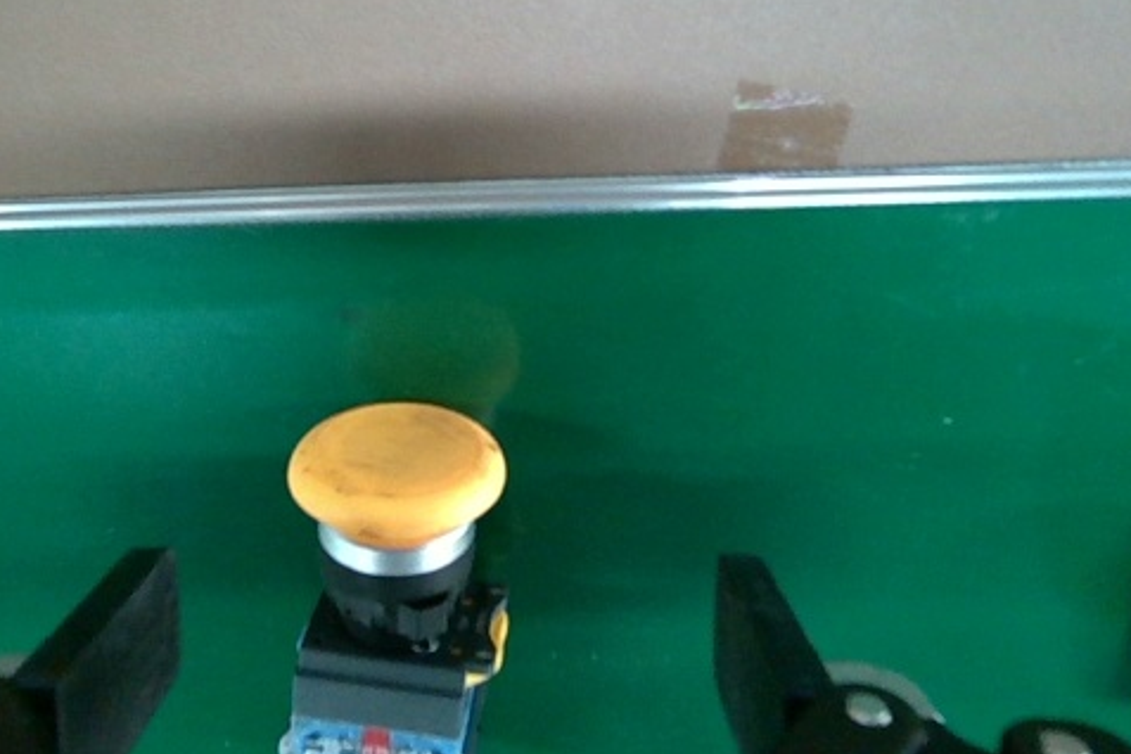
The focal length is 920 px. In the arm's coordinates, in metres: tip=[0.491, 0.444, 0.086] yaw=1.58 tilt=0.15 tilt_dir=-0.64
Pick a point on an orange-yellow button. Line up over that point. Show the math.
Orange-yellow button: pixel (399, 477)
Going straight down, the gripper lands at: (458, 567)
Gap right in the image ≈ -0.010 m
Gap up in the image ≈ 0.018 m
Image right, in the arm's axes = (cos(yaw), sin(yaw)) = (cos(1.58), sin(1.58)) = (-0.009, 1.000)
Image up, in the arm's axes = (-sin(yaw), cos(yaw)) = (-1.000, -0.009)
Move = gap right × image right + gap up × image up = -0.010 × (-0.009, 1.000) + 0.018 × (-1.000, -0.009) = (-0.018, -0.010) m
Goal = tip + move = (0.491, 0.444) + (-0.018, -0.010) = (0.473, 0.434) m
Distance to move = √((-0.018)² + (-0.010)²) = 0.021 m
Lined up to begin with (within 0.02 m)? 0.021 ≥ 0.02, so no
